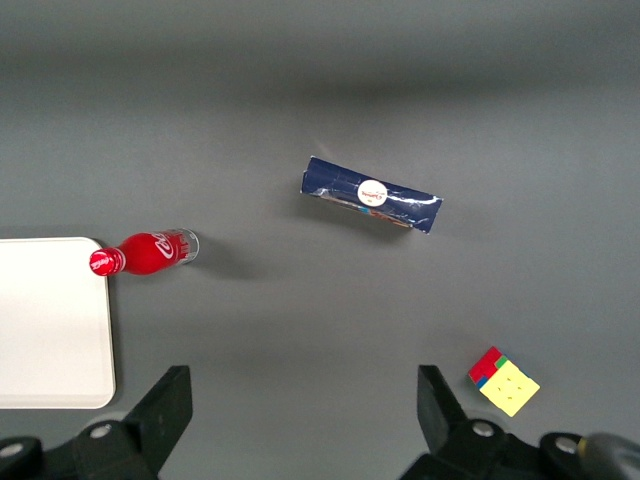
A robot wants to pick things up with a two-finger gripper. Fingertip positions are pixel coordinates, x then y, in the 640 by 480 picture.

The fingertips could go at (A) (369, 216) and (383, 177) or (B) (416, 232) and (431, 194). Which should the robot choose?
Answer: A

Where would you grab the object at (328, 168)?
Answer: [[362, 216], [377, 171]]

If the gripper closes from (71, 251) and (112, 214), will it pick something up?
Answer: No

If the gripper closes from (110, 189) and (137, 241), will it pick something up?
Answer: No

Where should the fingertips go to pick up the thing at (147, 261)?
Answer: [[120, 236], [131, 279]]

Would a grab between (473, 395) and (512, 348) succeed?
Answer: Yes

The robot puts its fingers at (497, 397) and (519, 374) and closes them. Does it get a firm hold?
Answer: No

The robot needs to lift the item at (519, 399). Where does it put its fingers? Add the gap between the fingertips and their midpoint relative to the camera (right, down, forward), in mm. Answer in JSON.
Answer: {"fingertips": [[480, 398], [520, 360]], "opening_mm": 76, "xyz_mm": [245, 194, 533]}

